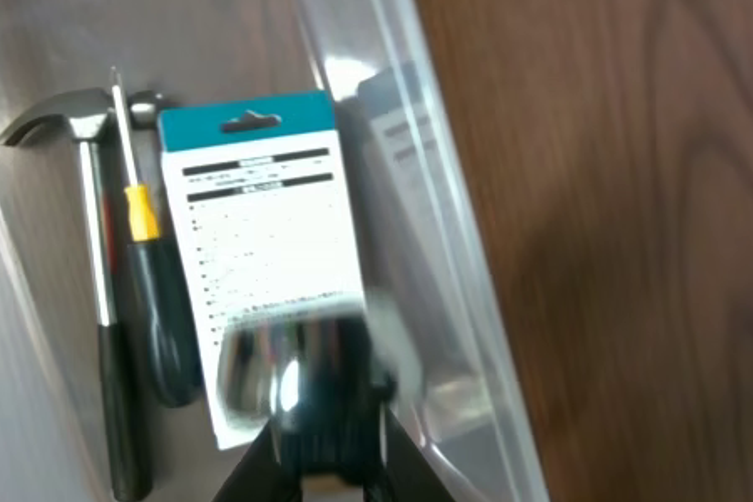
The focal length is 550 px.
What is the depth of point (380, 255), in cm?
27.5
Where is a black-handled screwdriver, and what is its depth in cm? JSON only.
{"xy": [169, 337], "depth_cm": 23.7}
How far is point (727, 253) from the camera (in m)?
0.313
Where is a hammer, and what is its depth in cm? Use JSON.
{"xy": [79, 109], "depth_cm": 23.1}
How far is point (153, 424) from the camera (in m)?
0.252
